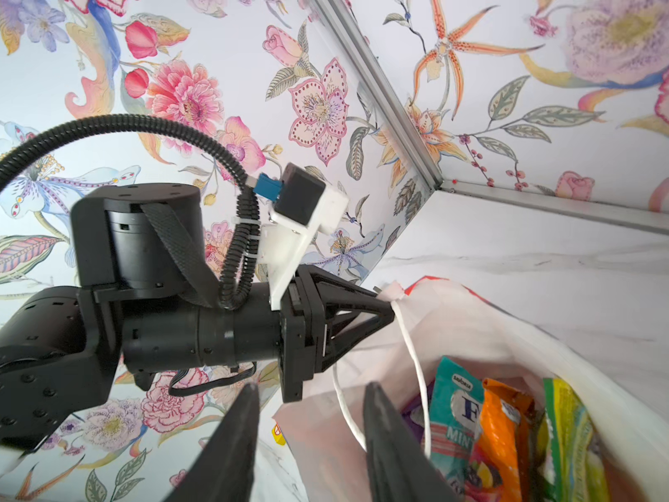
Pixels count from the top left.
Suppose the picture is rotated 270 degrees counterclockwise. Is the green packet at [564, 434] then in the bottom or top half?

Bottom

If the picture were rotated 90 degrees clockwise, would the green packet at [564, 434] appear below or above the teal packet at [456, 417]?

Below

